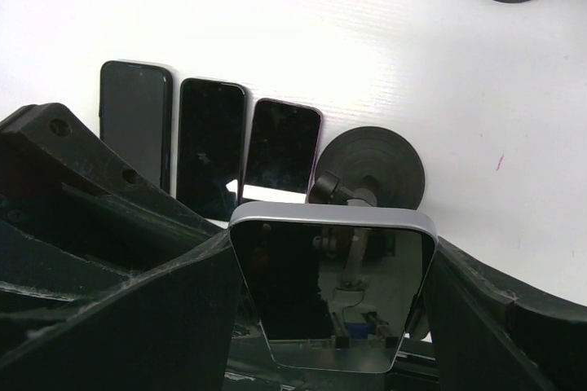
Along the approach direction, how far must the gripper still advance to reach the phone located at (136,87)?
9.2in

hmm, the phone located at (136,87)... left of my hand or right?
Left

